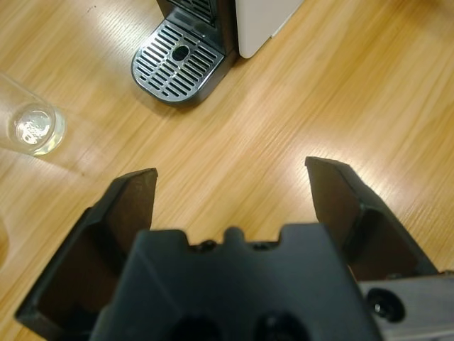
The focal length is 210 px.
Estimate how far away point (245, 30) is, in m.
0.190
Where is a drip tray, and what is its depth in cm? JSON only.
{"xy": [174, 63], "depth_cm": 21.4}
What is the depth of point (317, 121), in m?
0.215
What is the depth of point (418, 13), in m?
0.223
